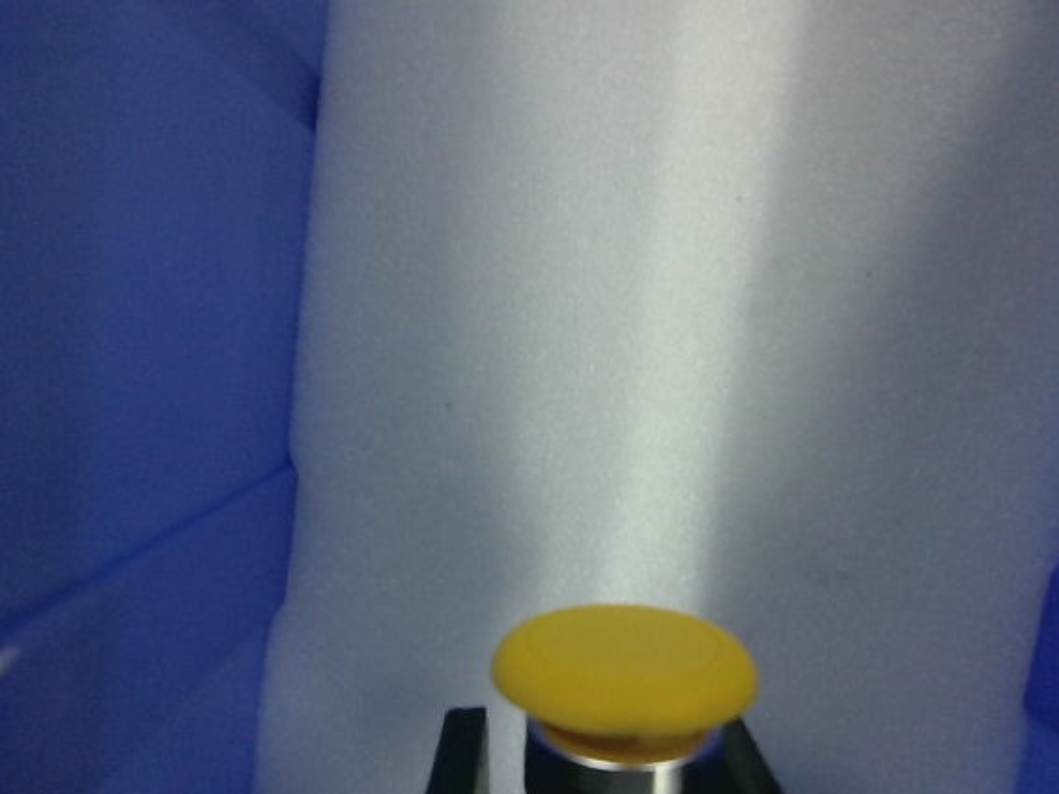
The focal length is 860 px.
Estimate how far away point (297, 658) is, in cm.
21.3
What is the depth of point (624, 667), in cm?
14.2
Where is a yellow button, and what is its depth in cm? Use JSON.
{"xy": [617, 673], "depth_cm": 14.1}
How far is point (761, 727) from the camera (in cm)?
21.5
